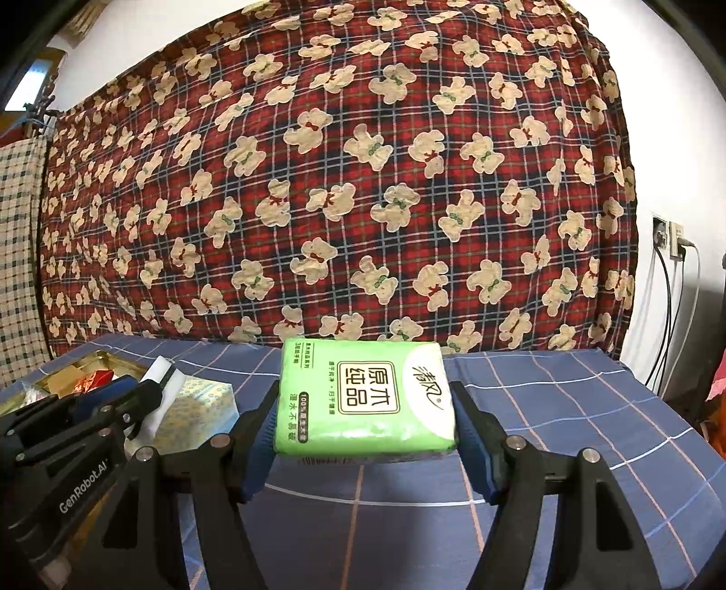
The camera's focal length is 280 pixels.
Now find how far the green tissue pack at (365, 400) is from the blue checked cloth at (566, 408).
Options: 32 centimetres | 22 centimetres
32 centimetres
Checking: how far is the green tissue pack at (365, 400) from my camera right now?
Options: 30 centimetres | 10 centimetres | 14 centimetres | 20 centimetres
10 centimetres
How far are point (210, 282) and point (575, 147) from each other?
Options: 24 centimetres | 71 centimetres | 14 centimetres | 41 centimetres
71 centimetres
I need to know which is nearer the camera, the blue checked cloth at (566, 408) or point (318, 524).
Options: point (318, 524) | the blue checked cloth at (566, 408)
point (318, 524)
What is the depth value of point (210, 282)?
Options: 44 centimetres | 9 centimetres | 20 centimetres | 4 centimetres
44 centimetres
